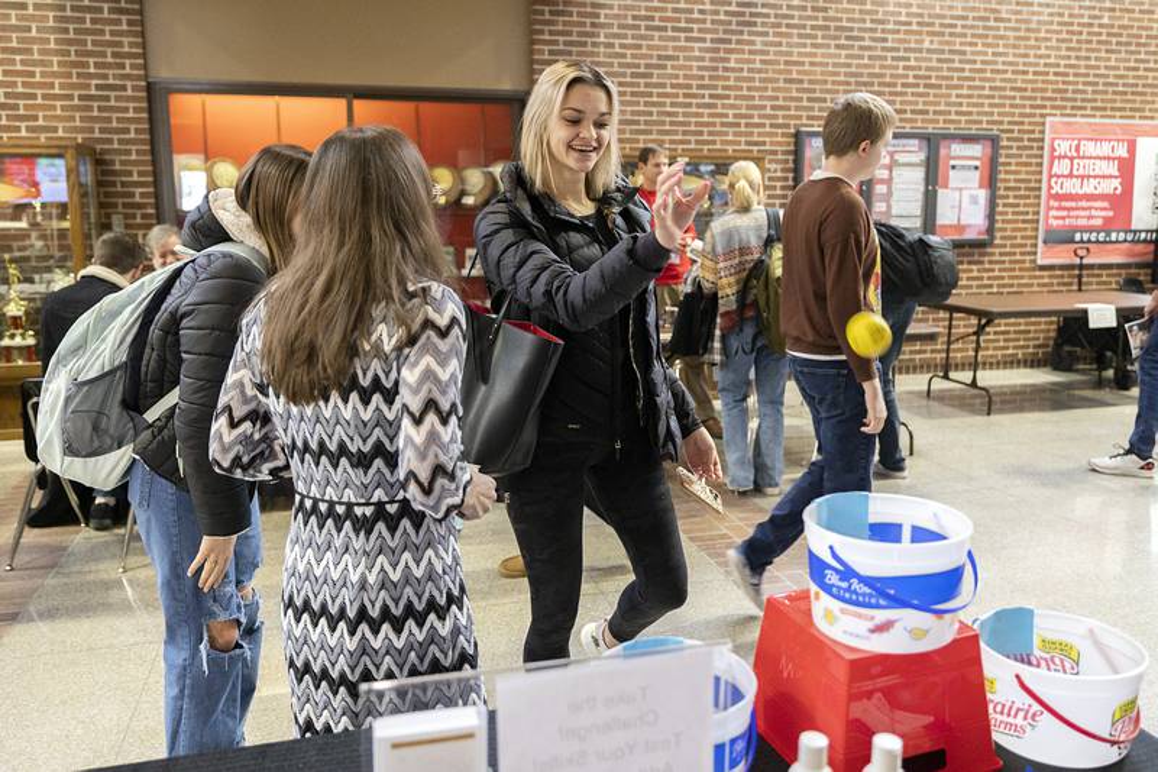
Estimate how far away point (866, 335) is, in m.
1.631
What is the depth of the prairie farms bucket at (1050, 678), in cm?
112.0
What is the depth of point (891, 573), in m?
1.075
